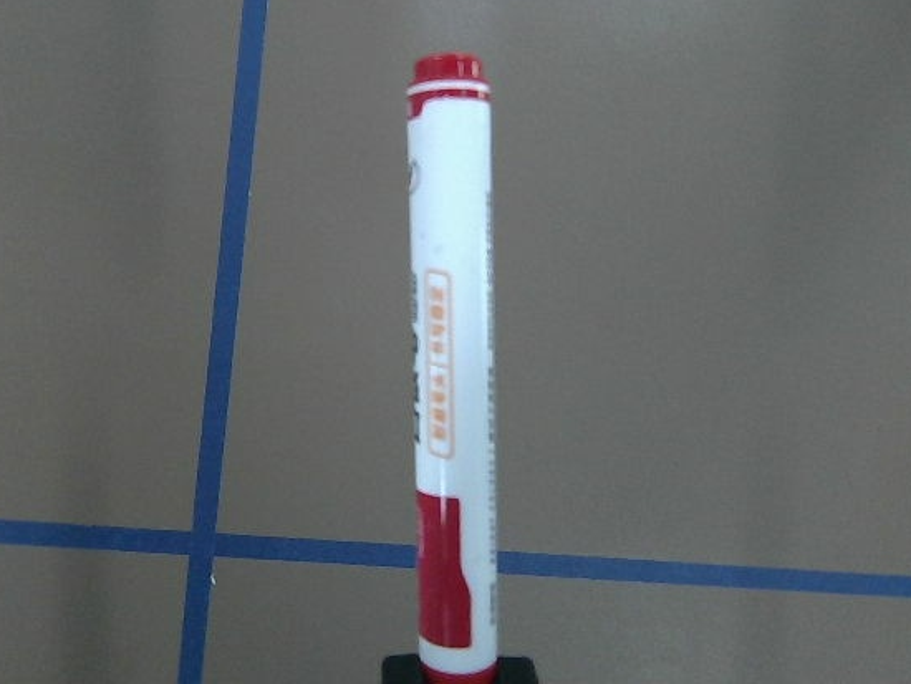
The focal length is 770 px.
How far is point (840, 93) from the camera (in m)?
0.350
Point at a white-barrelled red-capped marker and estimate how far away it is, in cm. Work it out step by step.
Position in the image: (448, 130)
Edge pixels: (416, 369), (492, 367)
Apparent size = √((492 − 416)² + (369 − 367)²) = 76 px
Physical size ≈ 1.3 cm
Distance = focal length × physical size ÷ apparent size = 770 × 1.3 ÷ 76 = 13.2 cm
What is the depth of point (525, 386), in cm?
33.8
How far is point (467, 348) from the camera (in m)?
0.126
